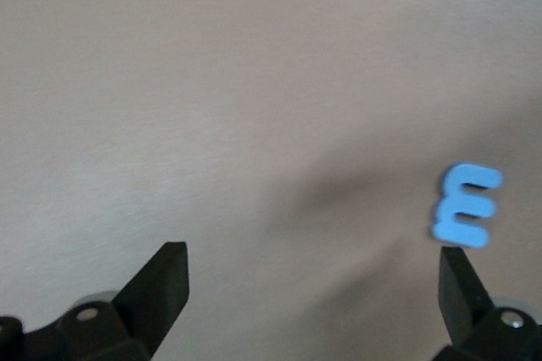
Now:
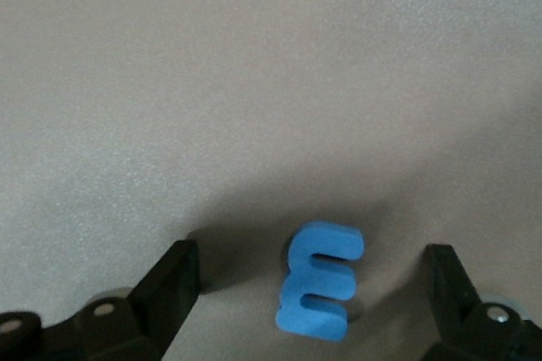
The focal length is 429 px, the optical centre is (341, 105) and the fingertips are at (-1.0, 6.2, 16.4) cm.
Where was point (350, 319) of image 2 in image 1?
[490, 231]
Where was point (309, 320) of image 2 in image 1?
[458, 232]
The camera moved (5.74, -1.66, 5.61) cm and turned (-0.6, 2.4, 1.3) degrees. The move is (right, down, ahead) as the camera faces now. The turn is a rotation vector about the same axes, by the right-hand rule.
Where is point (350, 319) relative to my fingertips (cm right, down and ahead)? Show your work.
Match in image 1: (490, 231)
Lens distortion: small
With the camera's turn undone = (490, 231) rotated by (0.6, -2.4, -1.3) degrees = (472, 221)
Shift in x = 472 - 350 = 122 px
Pixels from centre = 472 - 341 = 131 px
Depth = (focal length * move right - pixels from centre * move ahead) / shift = (429 * 5.74 - 131 * 5.61) / 122 = (2462.46 - 734.91) / 122 = 1727.55 / 122 = 14.2 cm
Right of the camera = (x - centre x) * depth / focal length = (350 - 341) * 14.2 / 429 = 0.3 cm
Down from the camera = (y - centre y) * depth / focal length = (319 - 105) * 14.2 / 429 = 7.1 cm
Offset = (right, down, depth) - fingertips = (0.3, 7.1, 14.2) - (-1.0, 6.2, 16.4) = (1.3, 0.9, -2.2) cm
If I closed now, would that point be between the fingertips? yes
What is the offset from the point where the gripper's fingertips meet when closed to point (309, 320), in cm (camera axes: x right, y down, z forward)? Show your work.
Match in image 1: (458, 232)
Lens distortion: small
With the camera's turn undone = (458, 232) rotated by (0.6, -2.4, -1.3) degrees = (441, 223)
Shift in x = 441 - 309 = 132 px
Pixels from centre = 441 - 341 = 100 px
Depth = (focal length * move right - pixels from centre * move ahead) / shift = (429 * 5.74 - 100 * 5.61) / 132 = (2462.46 - 561) / 132 = 1901.46 / 132 = 14.4 cm
Right of the camera = (x - centre x) * depth / focal length = (309 - 341) * 14.4 / 429 = -1.1 cm
Down from the camera = (y - centre y) * depth / focal length = (320 - 105) * 14.4 / 429 = 7.2 cm
Offset = (right, down, depth) - fingertips = (-1.1, 7.2, 14.4) - (-1.0, 6.2, 16.4) = (-0.1, 1.0, -2.0) cm
If I closed now, would that point be between the fingertips? yes
